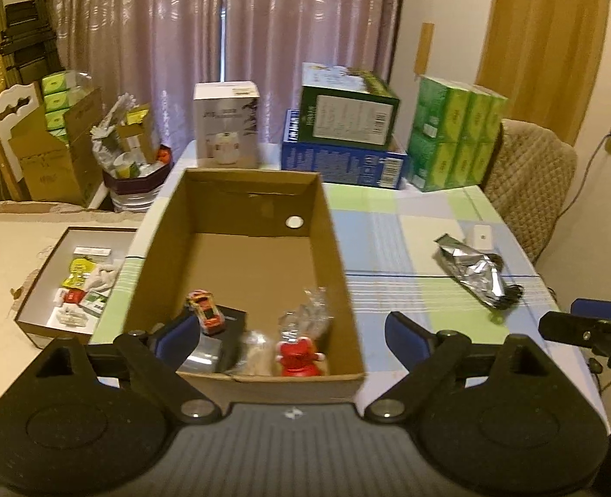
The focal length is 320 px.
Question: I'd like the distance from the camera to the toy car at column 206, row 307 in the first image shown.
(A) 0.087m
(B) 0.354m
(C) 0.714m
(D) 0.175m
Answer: B

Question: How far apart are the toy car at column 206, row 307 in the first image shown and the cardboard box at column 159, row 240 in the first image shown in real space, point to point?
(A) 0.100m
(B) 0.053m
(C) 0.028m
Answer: A

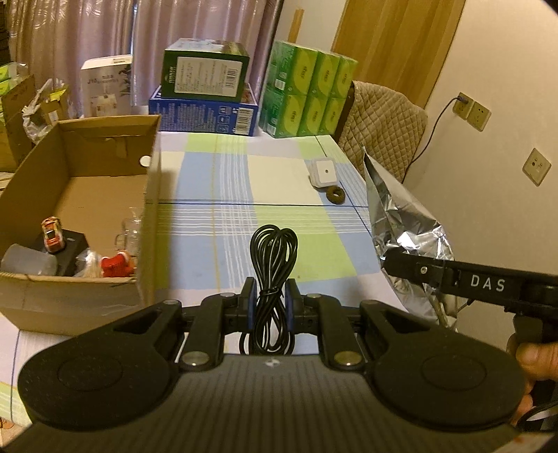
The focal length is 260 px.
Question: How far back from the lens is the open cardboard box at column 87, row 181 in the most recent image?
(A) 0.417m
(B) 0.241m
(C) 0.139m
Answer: A

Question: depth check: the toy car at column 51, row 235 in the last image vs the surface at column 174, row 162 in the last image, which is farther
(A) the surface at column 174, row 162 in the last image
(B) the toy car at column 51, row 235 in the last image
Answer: A

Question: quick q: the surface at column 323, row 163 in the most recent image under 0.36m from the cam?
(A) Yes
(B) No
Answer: B

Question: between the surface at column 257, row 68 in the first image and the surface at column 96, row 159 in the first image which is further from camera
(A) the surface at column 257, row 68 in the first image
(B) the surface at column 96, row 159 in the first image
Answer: A

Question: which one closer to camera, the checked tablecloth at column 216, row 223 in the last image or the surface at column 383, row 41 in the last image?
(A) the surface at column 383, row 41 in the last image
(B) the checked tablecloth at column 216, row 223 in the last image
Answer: B

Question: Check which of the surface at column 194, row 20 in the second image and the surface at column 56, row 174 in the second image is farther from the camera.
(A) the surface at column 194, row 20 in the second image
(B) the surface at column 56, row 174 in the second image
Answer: A

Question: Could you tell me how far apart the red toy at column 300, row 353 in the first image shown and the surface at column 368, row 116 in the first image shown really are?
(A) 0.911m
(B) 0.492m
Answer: B

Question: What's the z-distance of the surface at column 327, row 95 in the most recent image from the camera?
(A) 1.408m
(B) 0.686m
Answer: B

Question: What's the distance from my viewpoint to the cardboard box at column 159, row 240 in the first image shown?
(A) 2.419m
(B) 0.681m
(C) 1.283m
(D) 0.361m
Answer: D

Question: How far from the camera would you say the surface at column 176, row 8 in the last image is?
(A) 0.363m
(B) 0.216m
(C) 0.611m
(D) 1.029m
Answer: D

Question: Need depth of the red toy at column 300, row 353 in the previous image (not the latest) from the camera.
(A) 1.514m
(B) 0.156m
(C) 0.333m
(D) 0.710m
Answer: C

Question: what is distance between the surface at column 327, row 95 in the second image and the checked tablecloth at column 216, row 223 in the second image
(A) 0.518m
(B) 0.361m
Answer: A

